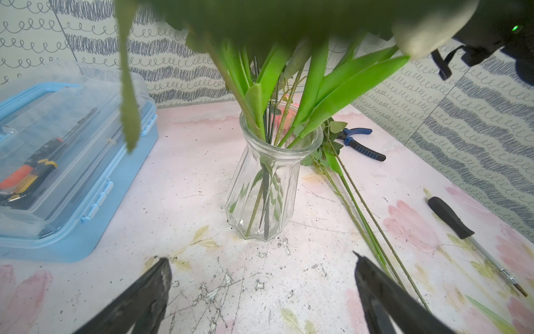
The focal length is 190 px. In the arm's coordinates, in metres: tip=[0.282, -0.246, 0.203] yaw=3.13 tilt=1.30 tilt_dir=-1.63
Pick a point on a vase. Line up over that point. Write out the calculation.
Vase: pixel (260, 203)
Spot straight below the gripper: (236, 332)
Gap right in the picture ~ 0.013 m
Gap up in the picture ~ 0.113 m
Picture right, in the arm's axes = (cos(yaw), sin(yaw)) = (cos(3.13), sin(3.13)) = (-1.000, 0.012)
Picture up, in the arm's axes = (-sin(yaw), cos(yaw)) = (-0.012, -1.000)
Move = gap right * picture right + gap up * picture up = 0.013 * (-1.000, 0.012) + 0.113 * (-0.012, -1.000) = (-0.014, -0.113) m
Target = tip + move = (0.282, -0.246) + (-0.014, -0.113) = (0.268, -0.359) m
Length of the move = sqrt((-0.014)**2 + (-0.113)**2) = 0.114 m
Lined up before the move (within 0.02 m)? 0.114 >= 0.02, so no
